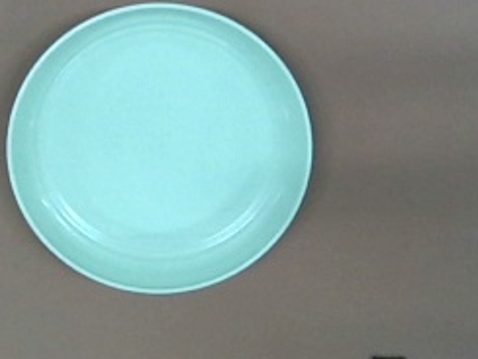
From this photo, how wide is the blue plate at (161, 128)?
About 19.7 centimeters.
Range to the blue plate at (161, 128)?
About 51.1 centimeters.
